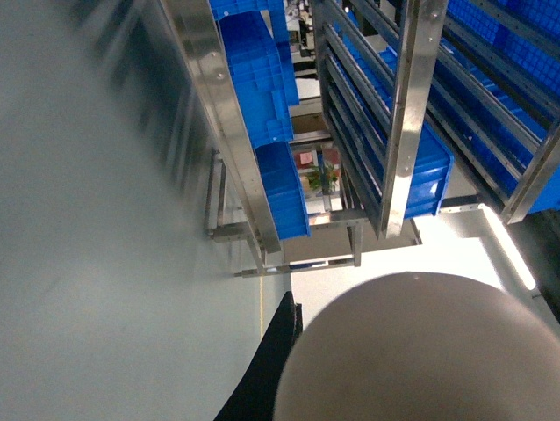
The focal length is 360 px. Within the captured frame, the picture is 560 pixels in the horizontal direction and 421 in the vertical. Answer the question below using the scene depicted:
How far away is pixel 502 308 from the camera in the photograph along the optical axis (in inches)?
3.20

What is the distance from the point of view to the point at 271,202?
1.41 metres

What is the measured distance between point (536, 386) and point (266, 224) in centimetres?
142.7

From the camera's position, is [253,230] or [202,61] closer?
[202,61]

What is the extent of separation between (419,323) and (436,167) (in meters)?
1.36

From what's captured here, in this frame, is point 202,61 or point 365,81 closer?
point 202,61

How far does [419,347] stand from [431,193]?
148.3 cm

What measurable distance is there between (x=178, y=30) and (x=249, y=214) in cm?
73.3

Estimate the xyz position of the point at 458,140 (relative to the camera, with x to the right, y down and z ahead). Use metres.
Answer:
(0.921, -0.363, 1.802)

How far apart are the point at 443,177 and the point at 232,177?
31.76 inches

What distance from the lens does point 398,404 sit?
2.72 inches

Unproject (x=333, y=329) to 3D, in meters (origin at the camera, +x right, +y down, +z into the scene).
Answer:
(0.013, 0.029, 0.086)

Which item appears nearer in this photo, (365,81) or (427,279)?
(427,279)

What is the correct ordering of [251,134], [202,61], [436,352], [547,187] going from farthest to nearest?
[547,187]
[251,134]
[202,61]
[436,352]

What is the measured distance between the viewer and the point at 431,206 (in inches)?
59.00

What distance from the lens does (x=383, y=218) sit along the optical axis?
4.977ft

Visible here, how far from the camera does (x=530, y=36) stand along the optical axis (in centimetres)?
119.0

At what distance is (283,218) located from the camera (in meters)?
1.51

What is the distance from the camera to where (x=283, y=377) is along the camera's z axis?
0.09 m

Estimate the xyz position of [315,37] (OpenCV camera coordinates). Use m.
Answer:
(0.175, -0.850, 1.743)

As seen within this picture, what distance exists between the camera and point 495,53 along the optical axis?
1.40 m

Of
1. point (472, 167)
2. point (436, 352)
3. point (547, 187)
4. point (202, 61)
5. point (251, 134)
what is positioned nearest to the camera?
point (436, 352)

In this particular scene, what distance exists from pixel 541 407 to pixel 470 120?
1.87 m
